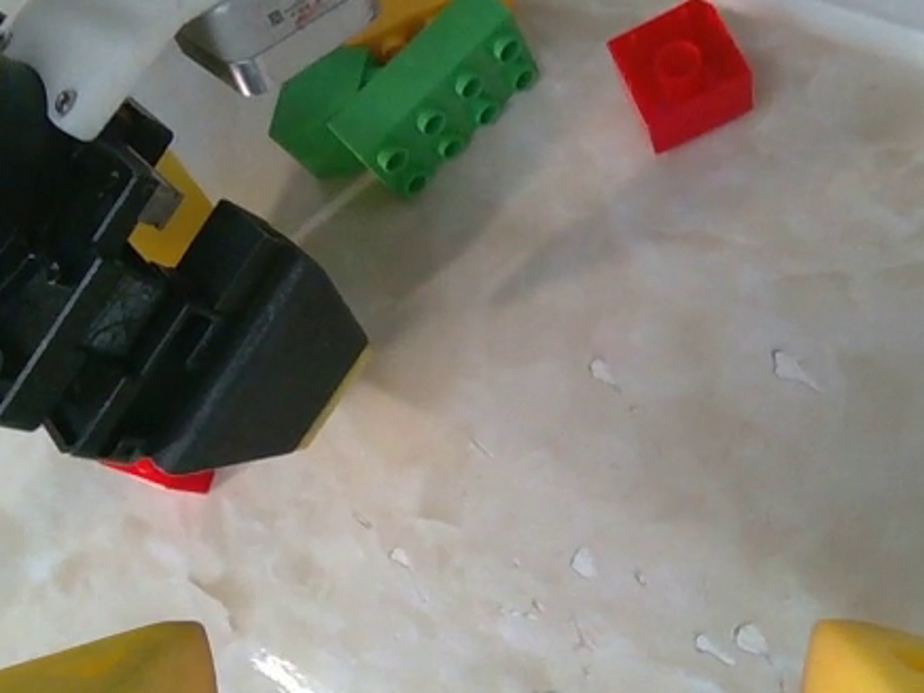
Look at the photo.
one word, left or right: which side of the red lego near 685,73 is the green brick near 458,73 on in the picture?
Left.
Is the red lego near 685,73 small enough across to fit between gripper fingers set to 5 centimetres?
Yes.
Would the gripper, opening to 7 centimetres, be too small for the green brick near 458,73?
No.
